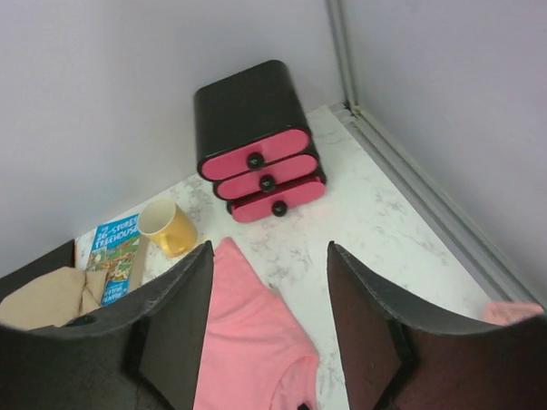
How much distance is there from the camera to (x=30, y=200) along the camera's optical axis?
0.714 m

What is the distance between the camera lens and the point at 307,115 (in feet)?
2.651

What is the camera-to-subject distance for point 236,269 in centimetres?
64.4

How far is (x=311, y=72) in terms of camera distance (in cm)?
74.1

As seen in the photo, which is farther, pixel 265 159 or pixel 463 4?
pixel 265 159

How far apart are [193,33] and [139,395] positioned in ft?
2.084

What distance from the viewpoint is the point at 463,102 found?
45.6 centimetres

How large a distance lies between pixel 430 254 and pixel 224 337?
354mm

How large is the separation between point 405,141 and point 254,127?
31.0cm

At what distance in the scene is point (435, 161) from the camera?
60.6cm

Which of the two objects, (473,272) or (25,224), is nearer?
(473,272)

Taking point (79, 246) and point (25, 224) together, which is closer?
point (25, 224)

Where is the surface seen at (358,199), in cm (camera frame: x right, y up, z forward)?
(15.5, 1.1, 64.5)

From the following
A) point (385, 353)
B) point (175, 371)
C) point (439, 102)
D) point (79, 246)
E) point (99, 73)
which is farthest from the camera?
point (79, 246)

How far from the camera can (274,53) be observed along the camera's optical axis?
0.680 m

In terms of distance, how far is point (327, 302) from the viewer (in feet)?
1.839

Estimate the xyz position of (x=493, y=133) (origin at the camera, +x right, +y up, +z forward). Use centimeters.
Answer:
(27.2, 8.8, 43.4)

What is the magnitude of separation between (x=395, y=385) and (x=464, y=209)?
0.605m

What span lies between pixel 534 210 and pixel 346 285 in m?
0.440

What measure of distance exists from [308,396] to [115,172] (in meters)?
0.565

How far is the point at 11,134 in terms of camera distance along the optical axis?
24.05 inches

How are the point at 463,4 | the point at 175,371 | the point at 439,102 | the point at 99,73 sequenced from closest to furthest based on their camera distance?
the point at 175,371, the point at 463,4, the point at 439,102, the point at 99,73

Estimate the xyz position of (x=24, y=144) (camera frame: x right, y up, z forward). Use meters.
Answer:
(-0.448, 0.109, 0.631)
